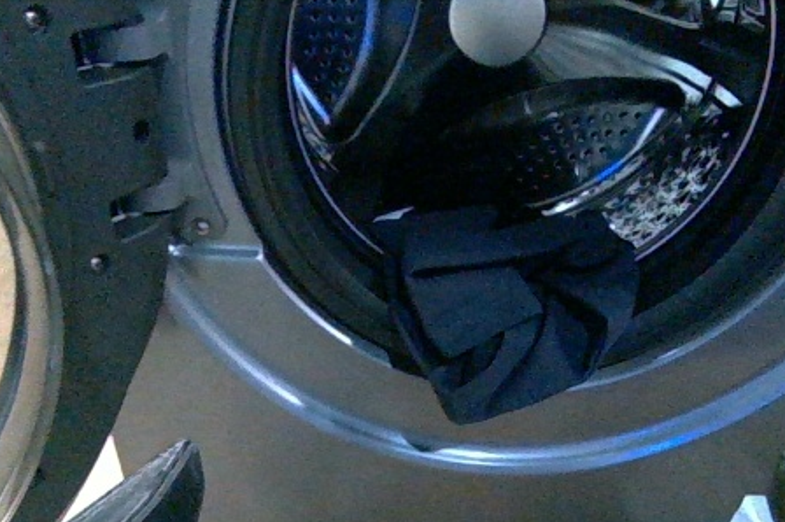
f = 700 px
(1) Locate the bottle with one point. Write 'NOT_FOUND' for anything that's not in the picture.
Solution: NOT_FOUND
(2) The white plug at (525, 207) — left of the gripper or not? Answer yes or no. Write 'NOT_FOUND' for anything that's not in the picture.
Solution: NOT_FOUND
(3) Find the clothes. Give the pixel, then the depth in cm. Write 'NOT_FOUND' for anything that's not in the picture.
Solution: (507, 317), 47.4 centimetres
